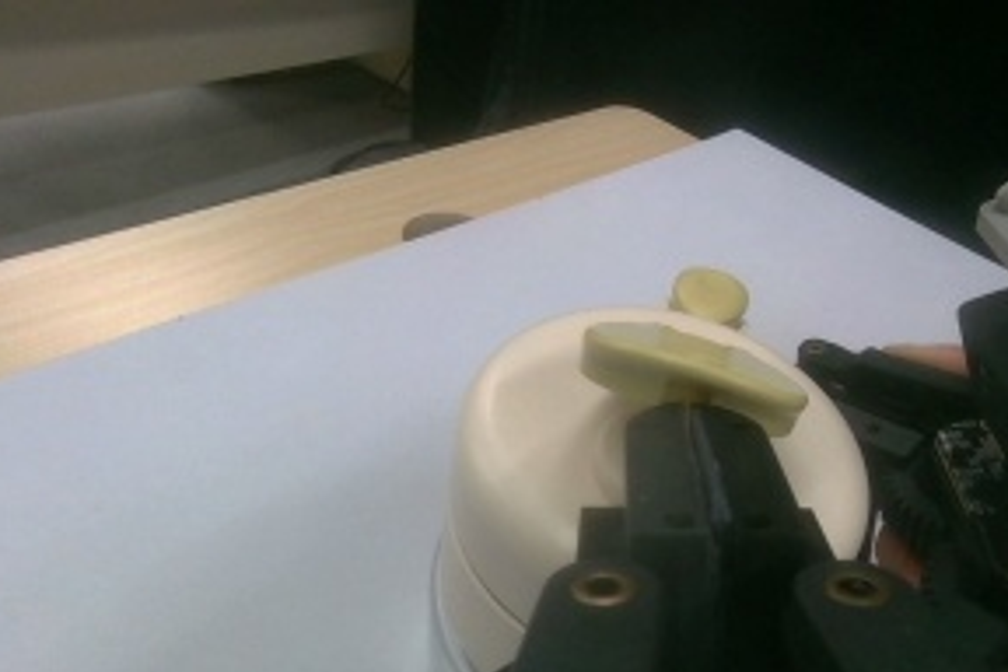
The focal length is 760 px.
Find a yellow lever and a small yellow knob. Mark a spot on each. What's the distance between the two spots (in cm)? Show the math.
Yellow lever: pixel (694, 355), depth ≈ 11.0 cm
Small yellow knob: pixel (708, 292), depth ≈ 18.0 cm
Gap across the image ≈ 2.3 cm
Depth gap = 18.0 − 11.0 = 7.0 cm
Distance = √(gap across the image² + depth gap²) = √(2.3² + 7.0²) = 7.4 cm
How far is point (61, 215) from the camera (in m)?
1.349
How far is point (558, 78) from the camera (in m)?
1.105
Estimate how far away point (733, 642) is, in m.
0.081
